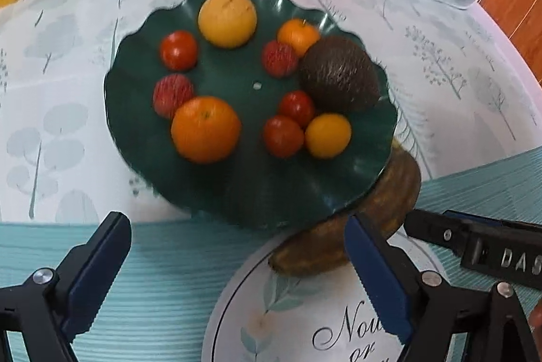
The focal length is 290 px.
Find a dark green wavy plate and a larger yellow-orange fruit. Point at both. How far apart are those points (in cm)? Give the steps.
Dark green wavy plate: at (250, 181), depth ≈ 20.1 cm
Larger yellow-orange fruit: at (228, 19), depth ≈ 23.3 cm
Gap in the image plane ≈ 13.1 cm
Depth gap = 23.3 - 20.1 = 3.2 cm
Total distance = √(gap in the image plane² + depth gap²) = √(13.1² + 3.2²) = 13.5 cm
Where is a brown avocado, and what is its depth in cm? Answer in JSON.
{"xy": [339, 76], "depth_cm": 20.4}
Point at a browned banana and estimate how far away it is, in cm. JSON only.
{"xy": [394, 196], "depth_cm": 17.7}
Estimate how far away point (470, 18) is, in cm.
40.9
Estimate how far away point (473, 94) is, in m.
0.291
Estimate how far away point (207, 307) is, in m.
0.163
